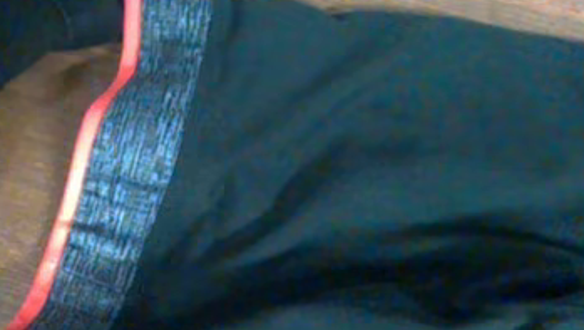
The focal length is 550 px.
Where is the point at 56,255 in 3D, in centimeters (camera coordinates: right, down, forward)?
(-11.1, 4.2, 24.3)

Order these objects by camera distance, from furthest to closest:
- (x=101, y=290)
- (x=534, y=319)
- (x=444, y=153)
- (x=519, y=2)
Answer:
(x=519, y=2), (x=444, y=153), (x=534, y=319), (x=101, y=290)

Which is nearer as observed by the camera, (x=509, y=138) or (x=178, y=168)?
(x=178, y=168)

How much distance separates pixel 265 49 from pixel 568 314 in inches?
7.84

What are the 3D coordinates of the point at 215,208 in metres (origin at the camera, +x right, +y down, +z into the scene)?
(-0.039, 0.022, 0.267)

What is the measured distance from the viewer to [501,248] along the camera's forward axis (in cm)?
29.0

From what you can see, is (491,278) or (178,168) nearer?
(178,168)

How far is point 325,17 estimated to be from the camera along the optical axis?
30.6 centimetres

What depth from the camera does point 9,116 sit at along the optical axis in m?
0.268

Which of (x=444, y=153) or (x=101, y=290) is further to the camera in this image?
(x=444, y=153)

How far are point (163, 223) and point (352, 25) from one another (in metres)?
0.151

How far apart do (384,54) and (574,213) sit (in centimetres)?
13.1

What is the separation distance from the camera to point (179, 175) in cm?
25.8

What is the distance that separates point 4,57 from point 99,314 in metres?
0.124

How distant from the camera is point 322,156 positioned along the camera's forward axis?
0.945ft

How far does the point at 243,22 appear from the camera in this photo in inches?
11.27

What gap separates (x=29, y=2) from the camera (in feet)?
0.821

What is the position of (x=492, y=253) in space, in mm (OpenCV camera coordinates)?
(101, 46, 288)

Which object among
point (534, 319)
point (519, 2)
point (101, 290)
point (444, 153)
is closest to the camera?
point (101, 290)

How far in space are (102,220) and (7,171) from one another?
0.061m

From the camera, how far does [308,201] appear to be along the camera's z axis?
28.1 cm

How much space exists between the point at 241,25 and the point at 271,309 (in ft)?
0.473

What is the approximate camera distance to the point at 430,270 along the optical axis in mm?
280
